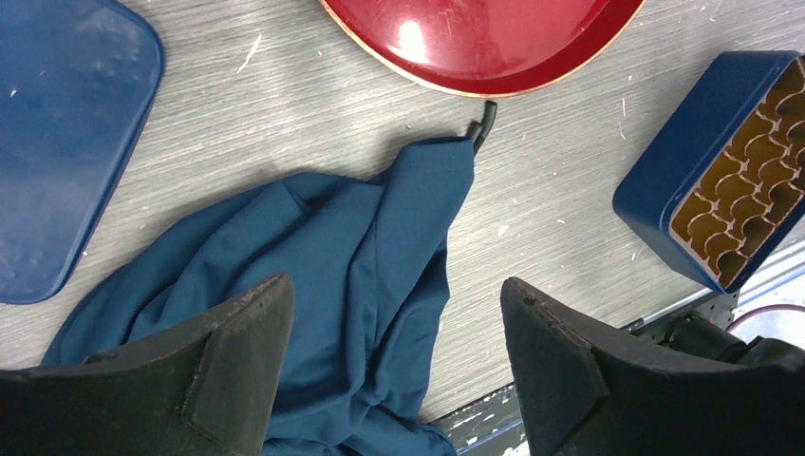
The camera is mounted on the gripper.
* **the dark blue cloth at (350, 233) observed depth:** 11 inches
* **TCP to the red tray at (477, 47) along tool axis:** 8 inches
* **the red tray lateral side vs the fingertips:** Right
